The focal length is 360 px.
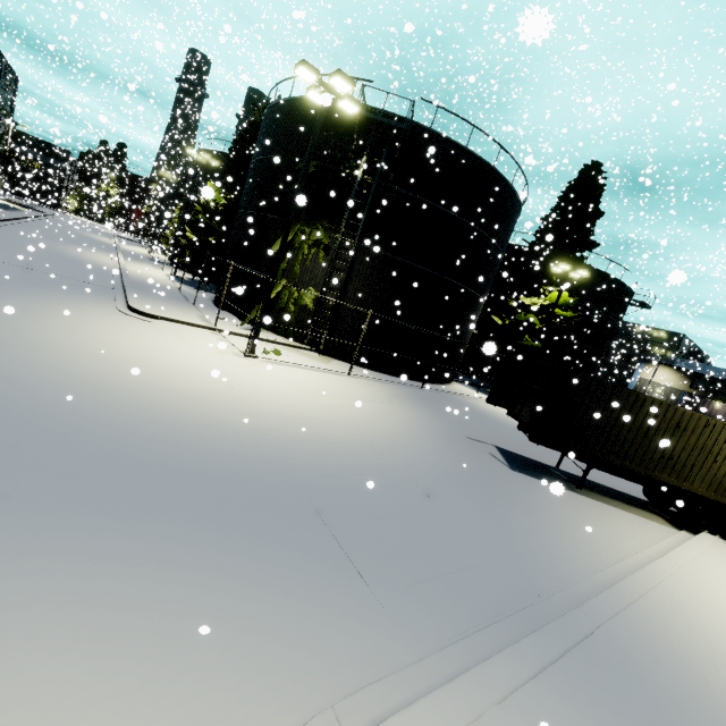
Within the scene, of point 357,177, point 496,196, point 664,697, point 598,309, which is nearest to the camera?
point 664,697

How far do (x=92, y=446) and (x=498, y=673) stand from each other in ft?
21.3

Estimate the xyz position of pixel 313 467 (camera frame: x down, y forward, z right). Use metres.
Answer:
(2.21, 7.64, -1.04)

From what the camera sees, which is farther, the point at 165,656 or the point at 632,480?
the point at 632,480

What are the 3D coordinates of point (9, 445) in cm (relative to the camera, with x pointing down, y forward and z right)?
(119, 527, -513)

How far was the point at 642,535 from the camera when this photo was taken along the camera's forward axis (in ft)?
33.7

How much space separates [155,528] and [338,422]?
6.36 metres

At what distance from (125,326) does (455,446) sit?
12268 mm

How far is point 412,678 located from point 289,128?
22535 millimetres

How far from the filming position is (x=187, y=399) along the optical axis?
875 cm

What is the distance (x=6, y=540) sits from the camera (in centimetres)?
388

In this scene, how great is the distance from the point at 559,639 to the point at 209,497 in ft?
17.4

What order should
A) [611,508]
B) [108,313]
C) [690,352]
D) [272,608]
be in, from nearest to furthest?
[272,608]
[611,508]
[108,313]
[690,352]

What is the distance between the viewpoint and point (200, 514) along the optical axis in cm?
522

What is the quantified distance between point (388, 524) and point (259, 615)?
3.02 m

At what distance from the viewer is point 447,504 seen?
8.11 meters

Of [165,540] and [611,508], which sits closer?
[165,540]

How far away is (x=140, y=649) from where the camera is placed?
3330 millimetres

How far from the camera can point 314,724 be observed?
3.16 m

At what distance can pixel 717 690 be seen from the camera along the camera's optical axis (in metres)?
4.97

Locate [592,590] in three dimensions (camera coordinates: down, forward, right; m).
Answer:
(4.15, 6.62, 4.19)

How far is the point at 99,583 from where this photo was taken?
3.77m

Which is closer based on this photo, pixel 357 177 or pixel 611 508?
pixel 611 508
